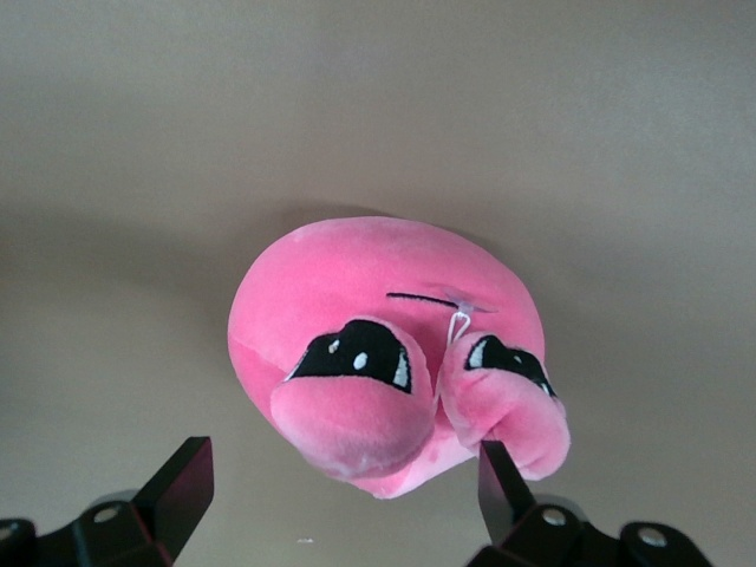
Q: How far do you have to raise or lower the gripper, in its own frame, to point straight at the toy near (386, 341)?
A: Up by 0.038 meters.
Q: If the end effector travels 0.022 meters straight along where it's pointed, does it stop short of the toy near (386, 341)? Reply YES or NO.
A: NO.
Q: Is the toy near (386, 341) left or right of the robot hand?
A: right
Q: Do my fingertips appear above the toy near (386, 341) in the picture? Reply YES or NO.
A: NO.
